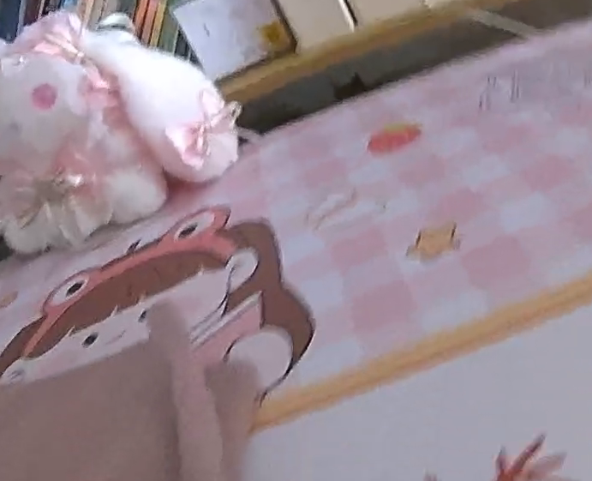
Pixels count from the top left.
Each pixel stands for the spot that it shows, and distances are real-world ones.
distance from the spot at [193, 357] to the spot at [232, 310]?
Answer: 44 mm
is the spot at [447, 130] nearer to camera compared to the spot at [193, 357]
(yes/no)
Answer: no
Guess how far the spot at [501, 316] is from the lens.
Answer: 233 mm
